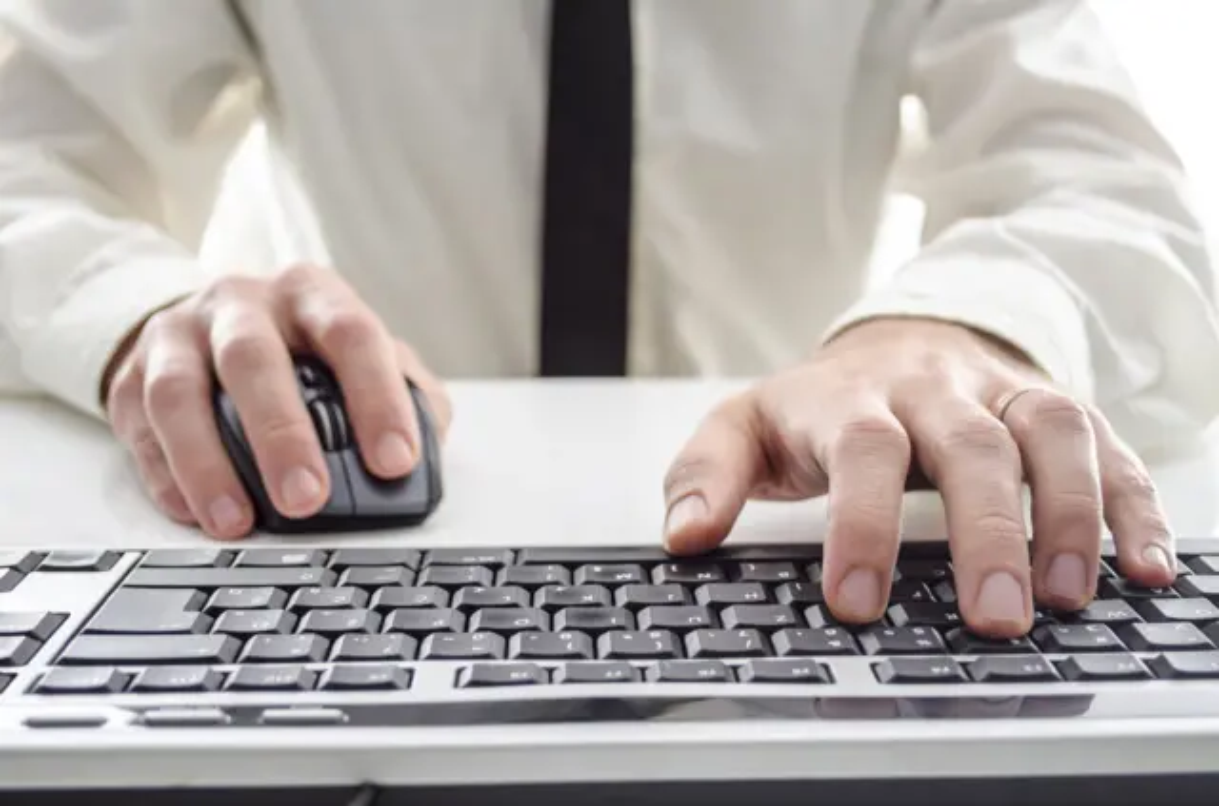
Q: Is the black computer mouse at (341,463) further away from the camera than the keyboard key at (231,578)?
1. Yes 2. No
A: 1
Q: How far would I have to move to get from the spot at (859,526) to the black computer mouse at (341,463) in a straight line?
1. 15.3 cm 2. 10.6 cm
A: 1
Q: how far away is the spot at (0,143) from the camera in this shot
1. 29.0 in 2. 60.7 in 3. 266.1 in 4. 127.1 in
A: 1
